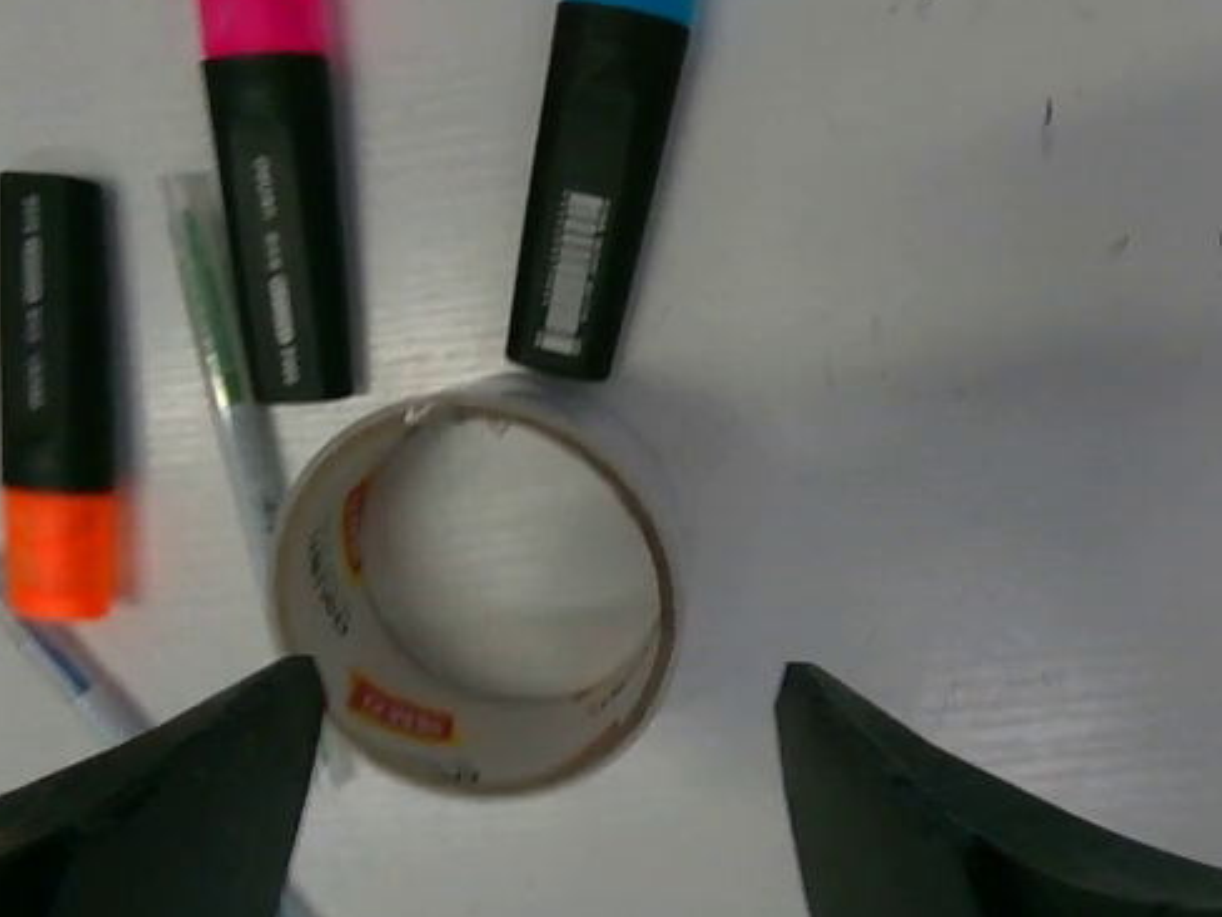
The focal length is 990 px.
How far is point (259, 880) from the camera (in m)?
0.116
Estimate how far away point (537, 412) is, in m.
0.184
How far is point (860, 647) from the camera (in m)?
0.230
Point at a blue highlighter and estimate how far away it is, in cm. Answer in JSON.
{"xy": [624, 16], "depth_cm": 19.0}
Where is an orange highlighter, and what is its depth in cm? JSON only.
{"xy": [56, 359], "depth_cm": 22.5}
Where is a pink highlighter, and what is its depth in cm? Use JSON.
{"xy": [264, 13], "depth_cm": 19.8}
